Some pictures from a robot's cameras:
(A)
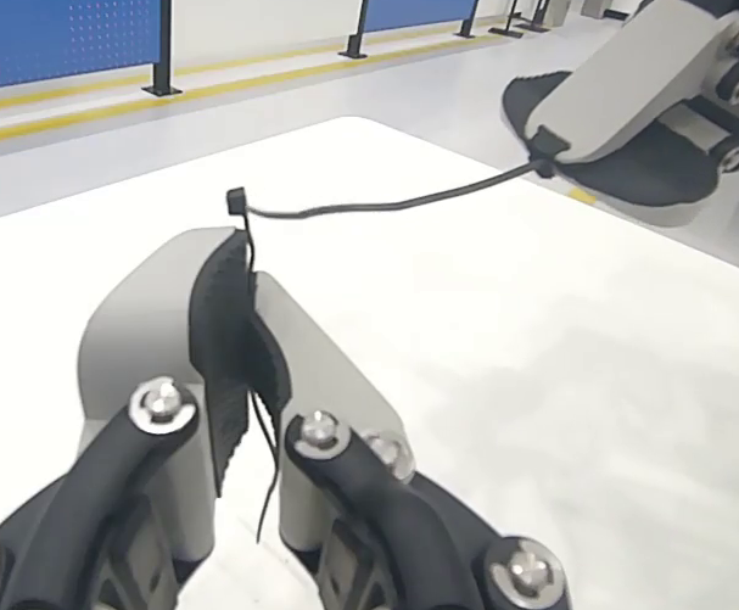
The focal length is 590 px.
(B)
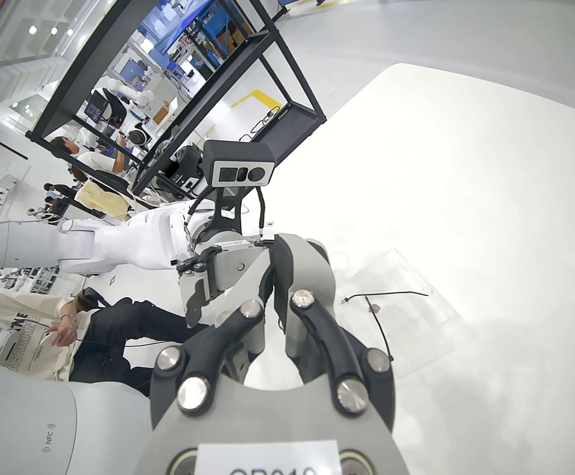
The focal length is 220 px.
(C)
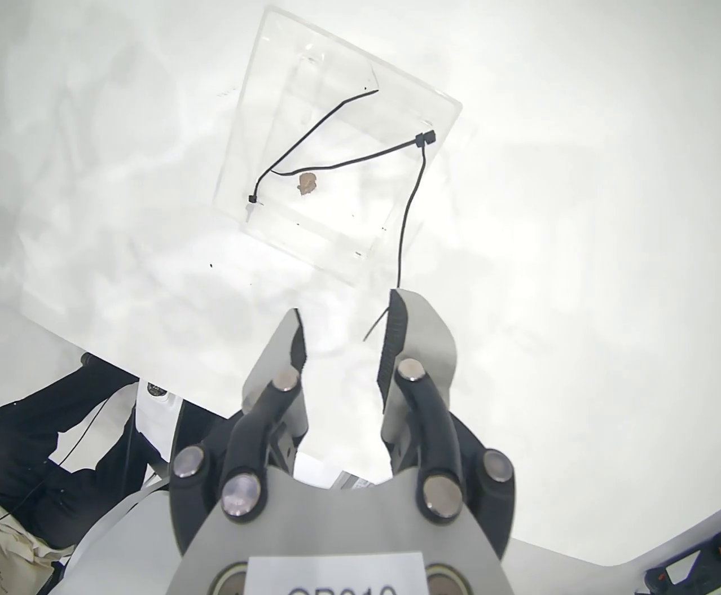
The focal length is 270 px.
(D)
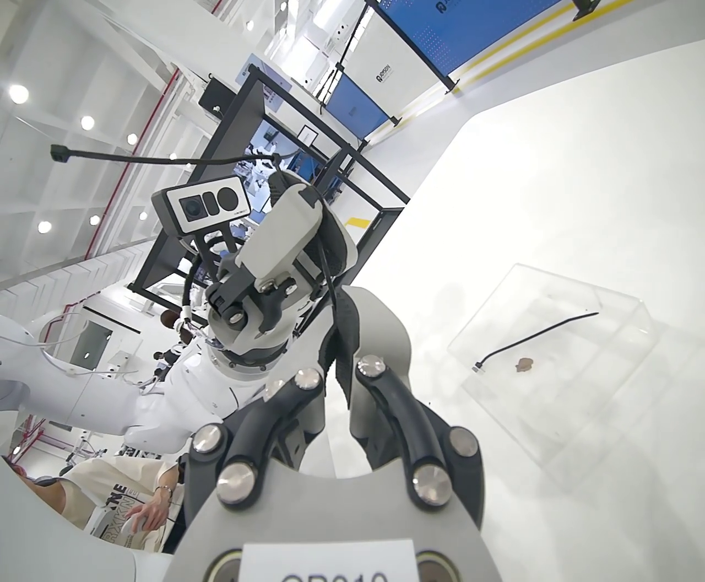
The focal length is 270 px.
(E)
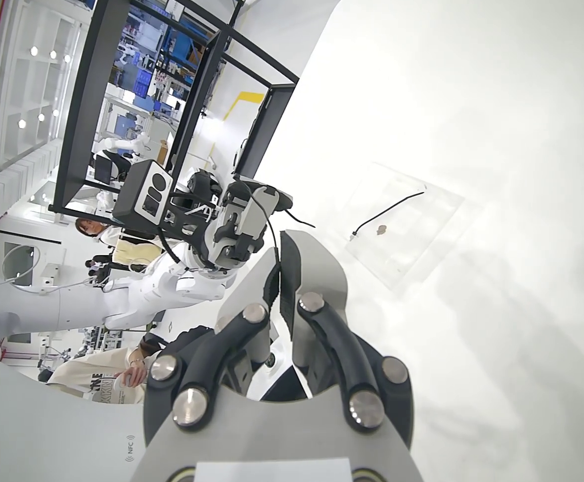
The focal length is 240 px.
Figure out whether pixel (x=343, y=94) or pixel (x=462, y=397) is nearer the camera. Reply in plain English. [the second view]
Comparing pixel (x=462, y=397) with pixel (x=343, y=94), the nearer to the camera is pixel (x=462, y=397).
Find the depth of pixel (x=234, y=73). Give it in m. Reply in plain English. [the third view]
Seen from the camera, pixel (x=234, y=73) lies at a depth of 0.154 m.
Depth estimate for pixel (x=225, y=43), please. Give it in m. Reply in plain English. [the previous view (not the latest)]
From where the picture was taken, pixel (x=225, y=43) is about 2.988 m away.
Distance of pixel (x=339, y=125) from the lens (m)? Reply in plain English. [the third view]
Measured from the camera, pixel (x=339, y=125) is 0.162 m away.
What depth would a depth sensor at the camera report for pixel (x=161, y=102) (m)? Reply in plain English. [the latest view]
Pixel (x=161, y=102) is at a depth of 3.767 m.
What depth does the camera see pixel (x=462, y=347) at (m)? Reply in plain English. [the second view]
Measured from the camera, pixel (x=462, y=347) is 0.210 m away.
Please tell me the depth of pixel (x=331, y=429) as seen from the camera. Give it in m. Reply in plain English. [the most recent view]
Pixel (x=331, y=429) has a depth from the camera of 0.055 m.
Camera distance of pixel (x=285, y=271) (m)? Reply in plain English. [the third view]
Pixel (x=285, y=271) has a depth from the camera of 0.201 m.
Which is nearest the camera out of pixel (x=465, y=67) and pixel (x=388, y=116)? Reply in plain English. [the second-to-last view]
Between pixel (x=465, y=67) and pixel (x=388, y=116), the lens is nearest to pixel (x=465, y=67).
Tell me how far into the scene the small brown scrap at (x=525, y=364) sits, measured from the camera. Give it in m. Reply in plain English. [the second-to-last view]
In camera coordinates, the small brown scrap at (x=525, y=364) has a depth of 0.210 m.
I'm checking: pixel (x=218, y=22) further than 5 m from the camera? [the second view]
No
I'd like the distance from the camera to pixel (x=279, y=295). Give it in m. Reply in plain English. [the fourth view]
Along the camera's viewing axis, pixel (x=279, y=295) is 0.144 m out.
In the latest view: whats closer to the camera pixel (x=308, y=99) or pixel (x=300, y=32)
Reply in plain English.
Of pixel (x=308, y=99) and pixel (x=300, y=32), the shallower in depth is pixel (x=308, y=99).
